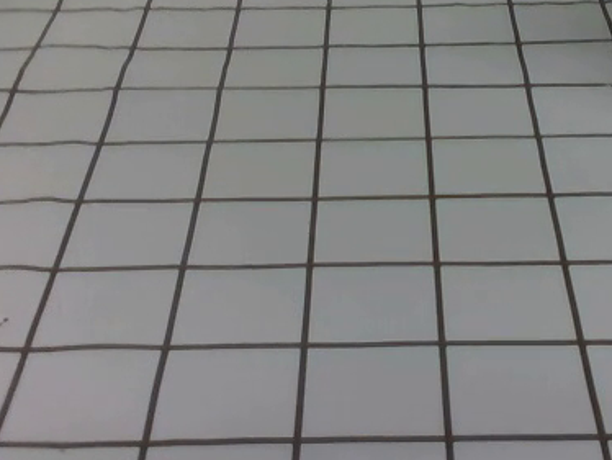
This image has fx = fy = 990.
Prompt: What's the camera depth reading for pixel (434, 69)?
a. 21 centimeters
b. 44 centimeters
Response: b.

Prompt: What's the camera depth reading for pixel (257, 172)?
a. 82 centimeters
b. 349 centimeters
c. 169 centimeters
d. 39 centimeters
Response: d.

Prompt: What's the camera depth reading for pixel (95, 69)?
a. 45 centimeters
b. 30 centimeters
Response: a.

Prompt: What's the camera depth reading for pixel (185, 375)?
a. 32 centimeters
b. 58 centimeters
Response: a.

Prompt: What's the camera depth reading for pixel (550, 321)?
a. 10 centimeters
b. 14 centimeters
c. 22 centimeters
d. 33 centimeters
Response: d.

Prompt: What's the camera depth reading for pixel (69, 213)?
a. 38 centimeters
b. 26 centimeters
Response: a.

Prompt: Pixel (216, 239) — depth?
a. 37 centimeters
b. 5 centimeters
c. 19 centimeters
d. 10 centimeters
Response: a.

